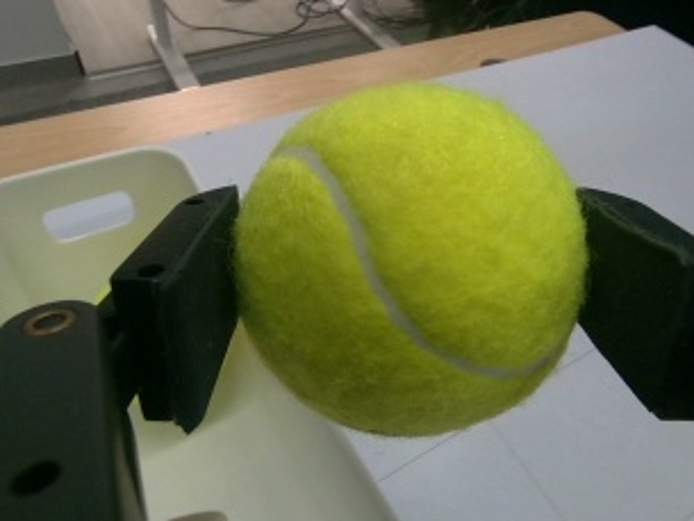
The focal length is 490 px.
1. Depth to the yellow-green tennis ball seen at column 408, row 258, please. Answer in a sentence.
The depth of the yellow-green tennis ball seen at column 408, row 258 is 3.0 inches.
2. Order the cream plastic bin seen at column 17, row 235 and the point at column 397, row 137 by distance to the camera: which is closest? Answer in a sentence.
For the cream plastic bin seen at column 17, row 235 versus the point at column 397, row 137, closer to the camera is the point at column 397, row 137.
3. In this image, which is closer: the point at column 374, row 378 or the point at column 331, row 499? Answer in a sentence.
Depth-wise, of the point at column 374, row 378 and the point at column 331, row 499, the nearer is the point at column 374, row 378.
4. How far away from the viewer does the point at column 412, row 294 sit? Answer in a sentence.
Relative to the camera, the point at column 412, row 294 sits at a depth of 3.1 inches.
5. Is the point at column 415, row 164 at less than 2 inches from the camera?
nope
